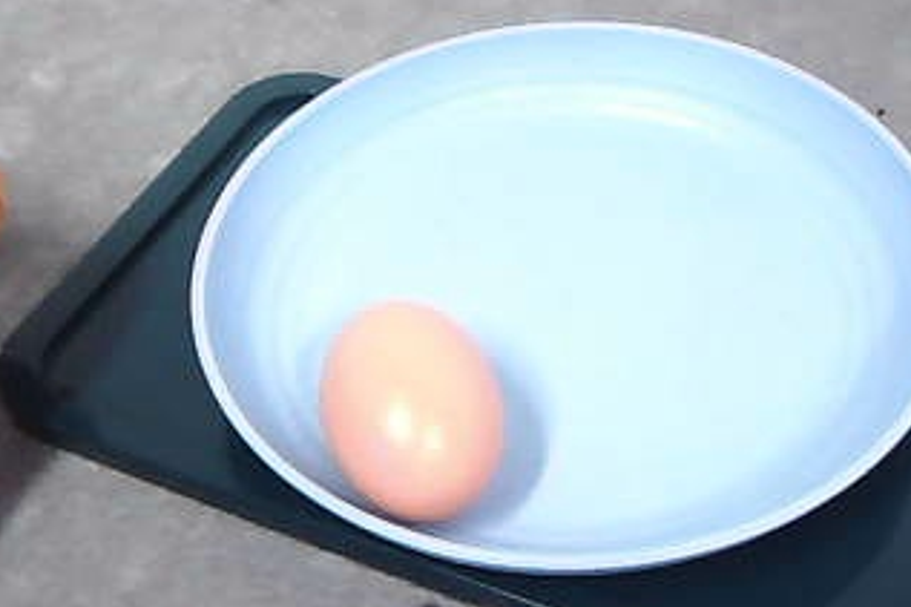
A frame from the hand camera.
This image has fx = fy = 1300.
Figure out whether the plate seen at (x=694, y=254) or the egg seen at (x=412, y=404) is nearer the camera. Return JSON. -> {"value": "egg"}
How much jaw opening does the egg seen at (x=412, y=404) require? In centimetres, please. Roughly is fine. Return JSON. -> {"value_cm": 4}
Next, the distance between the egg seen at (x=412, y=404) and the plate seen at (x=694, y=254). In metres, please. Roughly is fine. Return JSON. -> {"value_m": 0.11}
